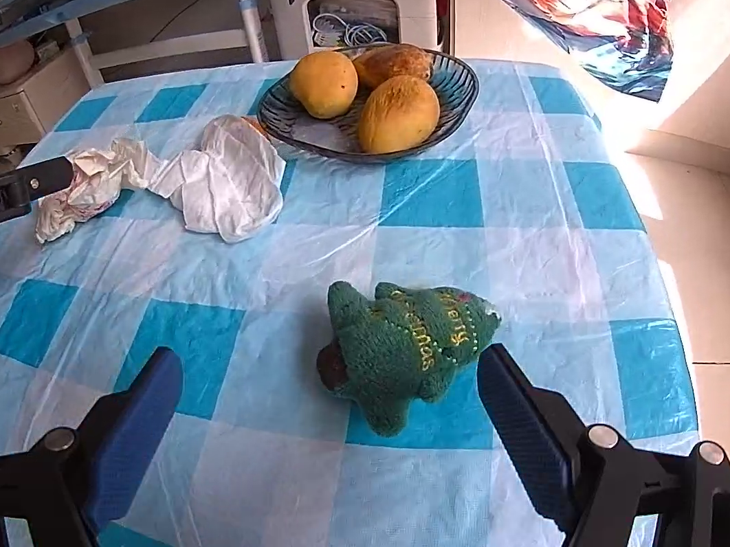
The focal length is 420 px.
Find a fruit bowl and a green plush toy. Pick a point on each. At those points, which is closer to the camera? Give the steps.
Fruit bowl: at (280, 113), depth ≈ 29.4 cm
Green plush toy: at (399, 345), depth ≈ 14.1 cm
Compare the depths: 14.1 < 29.4
Closer to the camera: green plush toy
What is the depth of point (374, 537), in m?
0.118
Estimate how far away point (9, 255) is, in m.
0.243
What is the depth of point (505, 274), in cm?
18.3
